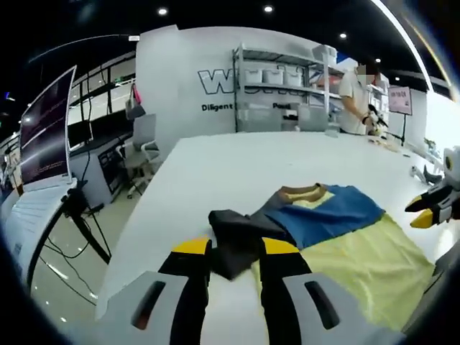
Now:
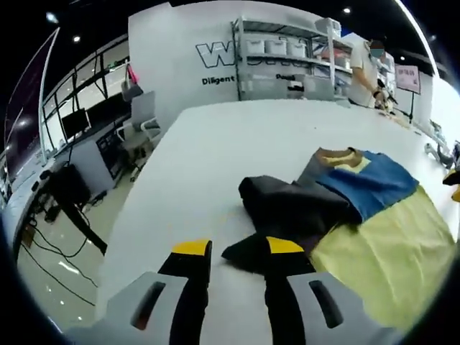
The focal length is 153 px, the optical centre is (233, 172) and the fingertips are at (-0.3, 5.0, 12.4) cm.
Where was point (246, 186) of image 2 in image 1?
[213, 216]
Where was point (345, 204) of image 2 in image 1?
[282, 234]
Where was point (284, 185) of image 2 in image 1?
[237, 217]
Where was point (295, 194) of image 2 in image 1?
[245, 224]
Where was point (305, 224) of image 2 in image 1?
[252, 247]
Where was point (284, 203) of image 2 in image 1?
[237, 230]
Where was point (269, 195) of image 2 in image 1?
[227, 224]
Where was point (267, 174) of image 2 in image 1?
[230, 208]
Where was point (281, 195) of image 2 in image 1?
[235, 224]
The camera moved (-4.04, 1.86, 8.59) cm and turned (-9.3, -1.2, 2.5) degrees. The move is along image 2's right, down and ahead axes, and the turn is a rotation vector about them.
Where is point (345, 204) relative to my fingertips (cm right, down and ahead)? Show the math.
Same point in image 1: (282, 234)
Lens distortion: too large to triangulate
Estimated depth ≈ 12.9 cm
Right of the camera ≈ 11.9 cm
Down from the camera ≈ 3.5 cm
From the fingertips = (right, down, depth) − fingertips = (11.9, 3.5, 12.9) − (-0.3, 5.0, 12.4) = (12.2, -1.5, 0.5) cm
Between the fingers? no
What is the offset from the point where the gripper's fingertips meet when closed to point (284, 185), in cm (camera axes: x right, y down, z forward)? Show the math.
Same point in image 1: (237, 217)
Lens distortion: small
With the camera's turn undone = (237, 217) rotated by (9.3, 1.2, -2.5) degrees = (241, 191)
Disparity in x = 241 − 284 = -43 px
Pixels from centre = 241 − 233 = 8 px
Depth = (focal length × move right − pixels from centre × move ahead) ÷ disparity = (153 × (-4.04) − 8 × 8.59) ÷ (-43) = (-618.12 − 68.72) ÷ (-43) = -686.84 ÷ (-43) = 16.0 cm
Right of the camera ≈ 5.5 cm
Down from the camera ≈ 1.5 cm
From the fingertips = (right, down, depth) − fingertips = (5.5, 1.5, 16.0) − (-0.3, 5.0, 12.4) = (5.8, -3.5, 3.6) cm
Between the fingers? no
